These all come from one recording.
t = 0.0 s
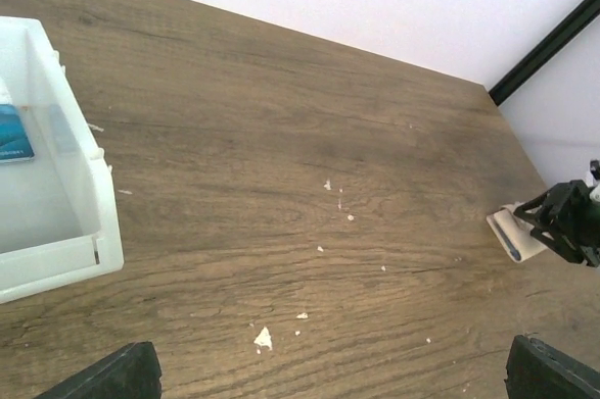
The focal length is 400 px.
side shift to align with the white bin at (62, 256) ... Left: 16.5 centimeters.
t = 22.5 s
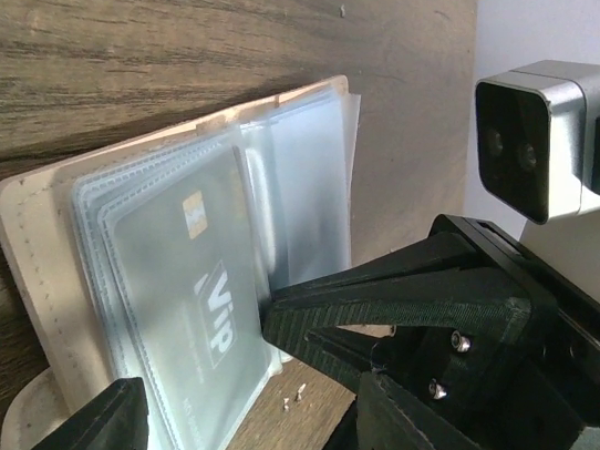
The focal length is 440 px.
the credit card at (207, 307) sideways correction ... Left: 1.3 centimeters.
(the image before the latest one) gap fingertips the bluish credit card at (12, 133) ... 33.3 centimeters.
